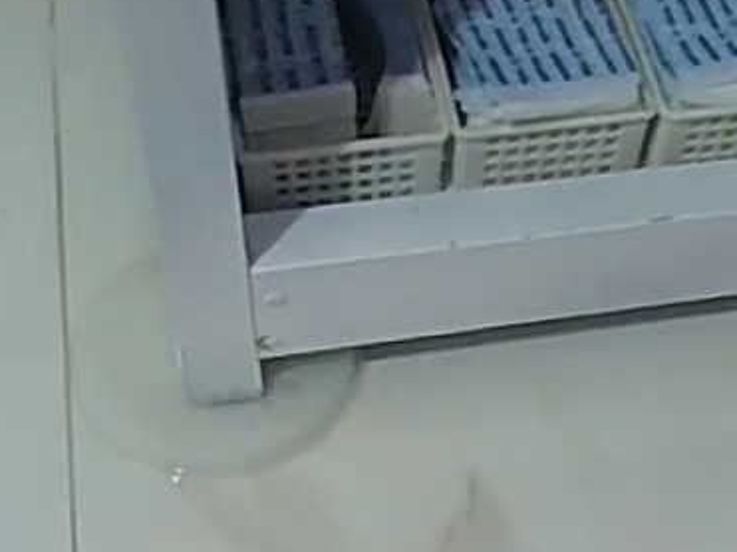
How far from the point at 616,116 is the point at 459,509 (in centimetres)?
15.5

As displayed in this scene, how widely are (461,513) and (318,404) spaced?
0.228ft

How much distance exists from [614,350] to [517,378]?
0.042 meters

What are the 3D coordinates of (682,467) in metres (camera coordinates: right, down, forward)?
(0.120, 0.073, 0.477)

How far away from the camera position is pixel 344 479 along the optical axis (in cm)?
47.1

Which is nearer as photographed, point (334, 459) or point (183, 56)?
point (183, 56)

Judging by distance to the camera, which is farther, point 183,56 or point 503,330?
point 503,330

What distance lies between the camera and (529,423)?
489 millimetres

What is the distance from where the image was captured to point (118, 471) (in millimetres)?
478

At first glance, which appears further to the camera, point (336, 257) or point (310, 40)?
point (310, 40)

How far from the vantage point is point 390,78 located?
18.17 inches

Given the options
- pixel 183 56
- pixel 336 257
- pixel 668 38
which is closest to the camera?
pixel 183 56

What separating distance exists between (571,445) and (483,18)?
6.50 inches

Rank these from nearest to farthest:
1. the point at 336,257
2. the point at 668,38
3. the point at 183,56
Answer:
the point at 183,56 < the point at 336,257 < the point at 668,38

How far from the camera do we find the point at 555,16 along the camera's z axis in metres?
0.487

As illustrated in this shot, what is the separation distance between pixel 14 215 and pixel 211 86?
222mm

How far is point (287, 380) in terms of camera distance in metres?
0.494

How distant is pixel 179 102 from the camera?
0.361 metres

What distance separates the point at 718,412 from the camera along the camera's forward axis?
48.9 centimetres

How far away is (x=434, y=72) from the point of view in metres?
0.470

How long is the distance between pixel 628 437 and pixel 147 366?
189 mm

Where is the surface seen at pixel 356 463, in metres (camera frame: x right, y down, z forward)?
(-0.005, 0.070, 0.475)

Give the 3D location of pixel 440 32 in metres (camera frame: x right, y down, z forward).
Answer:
(0.027, -0.090, 0.482)
